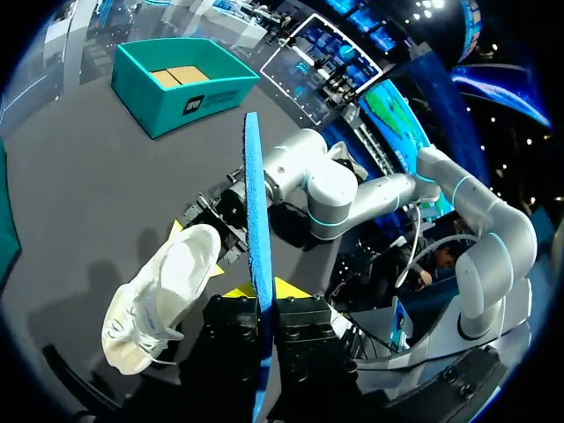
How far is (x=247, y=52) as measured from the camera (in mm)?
2779

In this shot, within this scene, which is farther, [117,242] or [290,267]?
[290,267]

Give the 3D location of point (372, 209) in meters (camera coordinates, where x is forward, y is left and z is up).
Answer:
(0.406, -0.232, 0.004)

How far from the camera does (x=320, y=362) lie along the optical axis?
5.2cm

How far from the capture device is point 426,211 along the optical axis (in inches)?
64.22

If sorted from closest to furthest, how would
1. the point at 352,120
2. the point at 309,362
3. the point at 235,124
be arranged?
1. the point at 309,362
2. the point at 235,124
3. the point at 352,120

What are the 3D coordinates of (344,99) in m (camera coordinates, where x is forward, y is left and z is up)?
(4.170, -1.863, 3.039)

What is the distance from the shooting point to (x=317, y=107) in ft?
11.606

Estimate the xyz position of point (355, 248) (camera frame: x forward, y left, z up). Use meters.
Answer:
(2.158, -1.003, -0.477)

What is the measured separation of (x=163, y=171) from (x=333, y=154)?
1514 mm

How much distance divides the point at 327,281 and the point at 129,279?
503mm

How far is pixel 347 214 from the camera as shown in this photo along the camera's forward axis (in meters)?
0.375

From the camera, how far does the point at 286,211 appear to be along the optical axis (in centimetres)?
52.8

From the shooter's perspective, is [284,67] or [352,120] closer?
[352,120]

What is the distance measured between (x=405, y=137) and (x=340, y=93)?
3.621m

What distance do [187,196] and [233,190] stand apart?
6.17 inches

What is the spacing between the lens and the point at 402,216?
79.42 inches

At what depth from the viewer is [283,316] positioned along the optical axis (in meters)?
0.077

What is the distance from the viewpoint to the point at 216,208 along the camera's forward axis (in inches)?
12.43

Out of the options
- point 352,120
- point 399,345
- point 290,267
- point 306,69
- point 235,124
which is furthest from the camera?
point 306,69

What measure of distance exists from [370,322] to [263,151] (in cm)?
112.7

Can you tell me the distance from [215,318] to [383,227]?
8.582 feet

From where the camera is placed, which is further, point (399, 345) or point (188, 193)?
point (399, 345)
